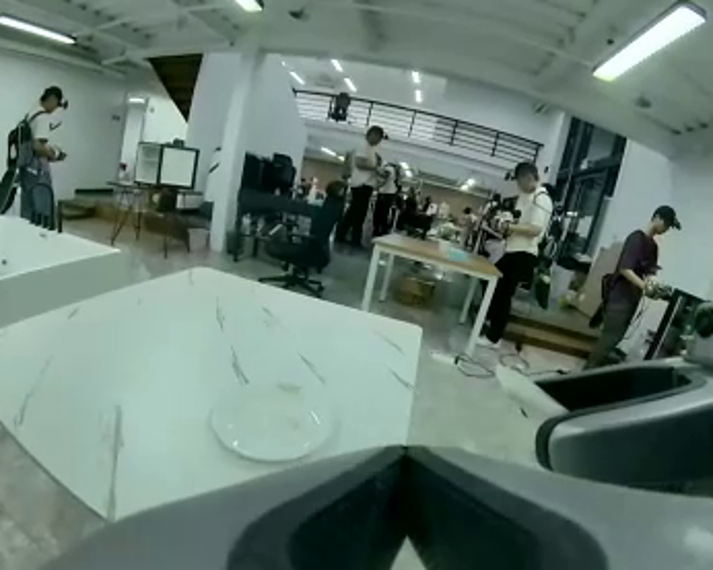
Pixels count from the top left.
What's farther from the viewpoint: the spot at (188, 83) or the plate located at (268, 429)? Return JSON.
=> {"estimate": "spot at (188, 83)"}
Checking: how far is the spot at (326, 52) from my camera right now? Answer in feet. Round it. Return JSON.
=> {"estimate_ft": 11}
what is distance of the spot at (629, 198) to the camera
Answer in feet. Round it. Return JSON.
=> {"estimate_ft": 11}
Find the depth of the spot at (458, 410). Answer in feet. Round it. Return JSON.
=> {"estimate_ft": 6}
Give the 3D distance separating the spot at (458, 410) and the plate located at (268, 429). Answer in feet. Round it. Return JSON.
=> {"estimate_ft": 5}
